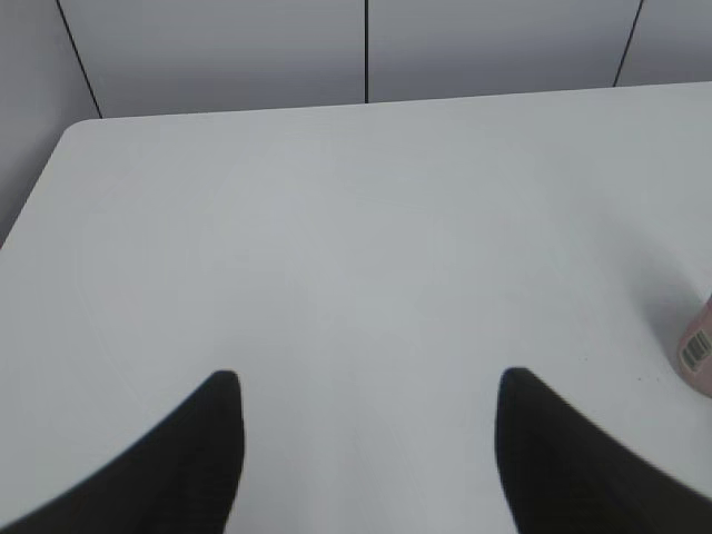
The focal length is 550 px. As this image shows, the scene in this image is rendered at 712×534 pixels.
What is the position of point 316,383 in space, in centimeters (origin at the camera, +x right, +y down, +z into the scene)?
(-3.0, 10.1, 41.2)

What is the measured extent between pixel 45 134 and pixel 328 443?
0.502 meters

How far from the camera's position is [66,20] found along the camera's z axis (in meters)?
0.663

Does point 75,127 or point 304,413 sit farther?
point 75,127

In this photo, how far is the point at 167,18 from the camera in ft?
2.197

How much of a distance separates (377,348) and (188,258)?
8.02 inches

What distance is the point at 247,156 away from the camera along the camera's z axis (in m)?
0.630

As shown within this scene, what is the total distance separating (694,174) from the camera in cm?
57.3

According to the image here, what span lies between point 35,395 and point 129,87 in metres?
0.451

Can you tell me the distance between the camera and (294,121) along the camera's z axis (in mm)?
679

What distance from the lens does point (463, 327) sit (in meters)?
0.444

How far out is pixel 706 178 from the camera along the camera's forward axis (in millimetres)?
568

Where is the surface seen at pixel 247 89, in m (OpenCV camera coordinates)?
(-0.145, -0.213, 0.735)

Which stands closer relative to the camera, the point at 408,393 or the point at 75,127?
the point at 408,393

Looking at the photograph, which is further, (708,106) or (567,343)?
(708,106)

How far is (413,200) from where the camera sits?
562 mm

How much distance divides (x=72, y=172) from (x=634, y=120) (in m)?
0.647

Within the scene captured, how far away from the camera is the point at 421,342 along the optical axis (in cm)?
43.5

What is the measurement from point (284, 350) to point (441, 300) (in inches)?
5.43

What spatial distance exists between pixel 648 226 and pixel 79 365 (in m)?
0.510

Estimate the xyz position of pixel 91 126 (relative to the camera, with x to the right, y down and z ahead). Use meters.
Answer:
(-0.328, -0.152, 0.685)
